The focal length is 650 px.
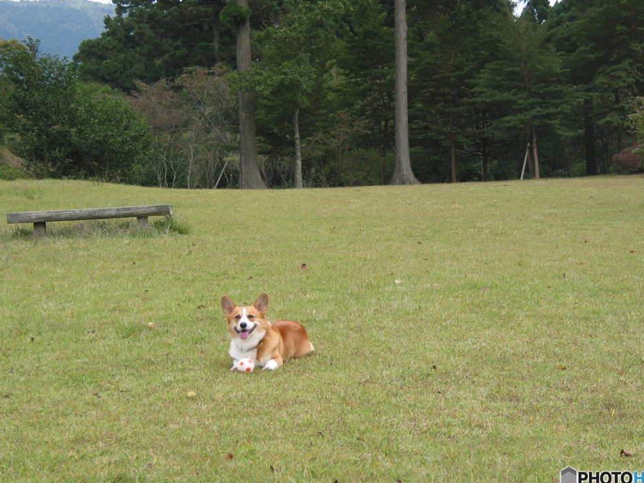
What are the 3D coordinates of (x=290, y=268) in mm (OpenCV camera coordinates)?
(-430, 372, 8768)

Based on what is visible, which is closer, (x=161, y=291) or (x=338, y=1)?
(x=161, y=291)

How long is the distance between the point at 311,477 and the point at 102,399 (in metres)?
1.87

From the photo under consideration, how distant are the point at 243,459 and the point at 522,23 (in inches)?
1087

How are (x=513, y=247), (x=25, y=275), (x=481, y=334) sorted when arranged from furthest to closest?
(x=513, y=247)
(x=25, y=275)
(x=481, y=334)

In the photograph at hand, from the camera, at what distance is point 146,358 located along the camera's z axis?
535 cm

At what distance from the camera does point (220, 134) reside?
116ft

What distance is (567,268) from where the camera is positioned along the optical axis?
8.40 m

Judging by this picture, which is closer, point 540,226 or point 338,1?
point 540,226

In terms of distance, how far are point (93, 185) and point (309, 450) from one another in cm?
1636

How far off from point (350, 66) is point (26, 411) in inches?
1098

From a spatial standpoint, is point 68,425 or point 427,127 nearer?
point 68,425

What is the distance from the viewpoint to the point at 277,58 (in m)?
27.1

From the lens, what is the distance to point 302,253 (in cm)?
994

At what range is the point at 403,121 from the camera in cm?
2614

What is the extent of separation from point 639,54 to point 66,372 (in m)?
29.2

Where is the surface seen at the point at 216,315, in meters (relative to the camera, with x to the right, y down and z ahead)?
(-1.07, 0.75, 6.60)

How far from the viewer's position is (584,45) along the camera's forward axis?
99.3ft

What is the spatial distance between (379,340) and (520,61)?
978 inches

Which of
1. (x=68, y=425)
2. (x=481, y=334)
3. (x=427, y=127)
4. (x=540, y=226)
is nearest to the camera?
(x=68, y=425)

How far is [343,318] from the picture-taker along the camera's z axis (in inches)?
251

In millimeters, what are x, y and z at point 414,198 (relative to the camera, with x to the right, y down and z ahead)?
(2657, -1240, 18594)

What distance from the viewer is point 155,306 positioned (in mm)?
6877
